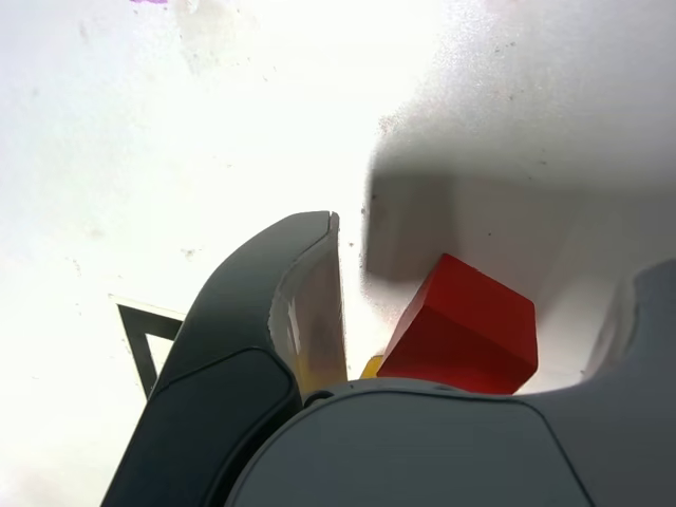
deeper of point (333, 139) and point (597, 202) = point (333, 139)
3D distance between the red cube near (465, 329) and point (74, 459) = 17 inches
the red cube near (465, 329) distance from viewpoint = 5 inches
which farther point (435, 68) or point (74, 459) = point (74, 459)
